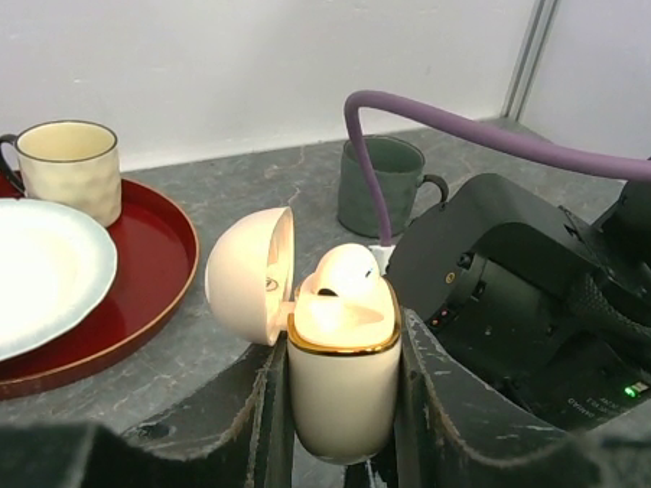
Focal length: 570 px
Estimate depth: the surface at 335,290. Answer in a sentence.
From the look of it, the surface at 335,290 is 124 mm from the camera.
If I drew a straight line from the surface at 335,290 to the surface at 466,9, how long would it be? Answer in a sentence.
Measured point to point, the surface at 335,290 and the surface at 466,9 are 853 mm apart.
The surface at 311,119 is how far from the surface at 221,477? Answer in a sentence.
Measured point to point, the surface at 221,477 and the surface at 311,119 are 800 mm apart.
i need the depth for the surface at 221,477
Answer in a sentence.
From the look of it, the surface at 221,477 is 56 mm from the camera.
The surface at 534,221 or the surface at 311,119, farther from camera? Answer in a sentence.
From the camera's viewpoint, the farther of the surface at 534,221 and the surface at 311,119 is the surface at 311,119.
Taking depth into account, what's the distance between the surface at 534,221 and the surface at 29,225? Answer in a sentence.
The straight-line distance between the surface at 534,221 and the surface at 29,225 is 475 mm.
